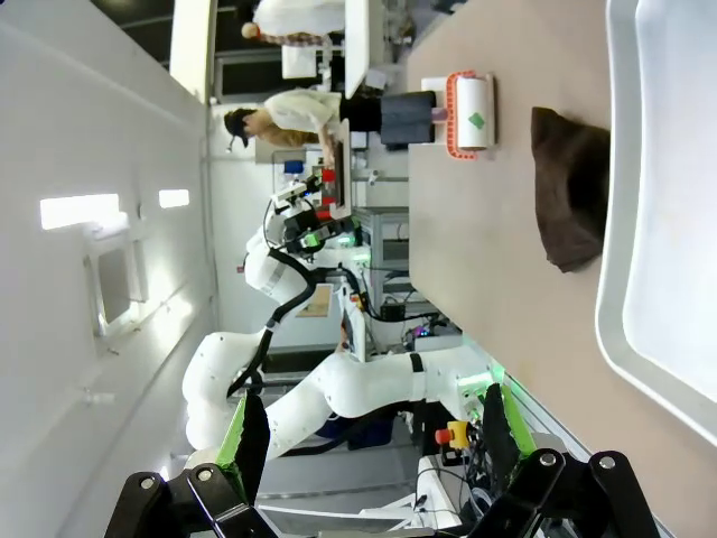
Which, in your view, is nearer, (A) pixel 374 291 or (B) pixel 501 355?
(B) pixel 501 355

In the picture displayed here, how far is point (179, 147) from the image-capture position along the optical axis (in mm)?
4364

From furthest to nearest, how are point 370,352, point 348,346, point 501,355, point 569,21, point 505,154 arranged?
point 348,346 → point 370,352 → point 501,355 → point 505,154 → point 569,21

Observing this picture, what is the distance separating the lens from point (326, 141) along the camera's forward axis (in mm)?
2248

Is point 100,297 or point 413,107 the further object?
point 100,297

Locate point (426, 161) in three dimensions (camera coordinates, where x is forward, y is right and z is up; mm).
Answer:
(901, 153, 262)

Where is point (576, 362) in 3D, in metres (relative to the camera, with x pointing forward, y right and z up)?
(0.402, 0.240, -0.094)

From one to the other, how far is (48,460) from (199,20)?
536.3cm

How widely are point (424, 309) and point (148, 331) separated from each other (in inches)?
95.51

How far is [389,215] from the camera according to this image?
95.33 inches

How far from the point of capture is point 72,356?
2.012 metres

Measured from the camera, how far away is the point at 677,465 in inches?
9.44

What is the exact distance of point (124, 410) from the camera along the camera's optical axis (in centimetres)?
262.4

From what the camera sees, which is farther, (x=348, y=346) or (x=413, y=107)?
(x=348, y=346)

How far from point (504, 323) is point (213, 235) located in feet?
18.510

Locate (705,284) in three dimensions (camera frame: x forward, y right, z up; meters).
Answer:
(0.228, 0.260, -0.005)

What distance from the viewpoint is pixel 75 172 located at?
2.122 meters

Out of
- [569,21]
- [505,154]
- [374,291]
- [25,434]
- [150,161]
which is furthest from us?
[150,161]

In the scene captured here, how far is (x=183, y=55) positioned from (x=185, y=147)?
1433 millimetres

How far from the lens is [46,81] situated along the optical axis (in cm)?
162.9

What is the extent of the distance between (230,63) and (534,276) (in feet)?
20.183

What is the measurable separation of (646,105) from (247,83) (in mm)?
6219

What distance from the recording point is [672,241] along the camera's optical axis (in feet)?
0.857
